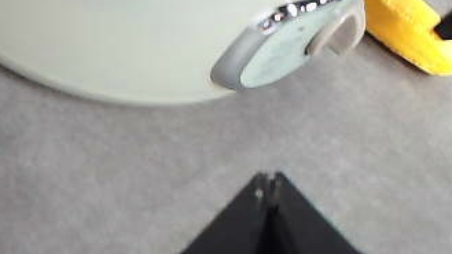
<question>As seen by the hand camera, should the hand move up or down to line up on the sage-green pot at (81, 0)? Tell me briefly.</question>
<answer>Up.</answer>
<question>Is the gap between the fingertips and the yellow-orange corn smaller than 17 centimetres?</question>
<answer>No</answer>
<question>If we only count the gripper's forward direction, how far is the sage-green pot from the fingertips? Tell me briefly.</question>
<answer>Approximately 11.8 centimetres.</answer>
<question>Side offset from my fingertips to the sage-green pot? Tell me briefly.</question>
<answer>Looks like 7.2 centimetres left.</answer>
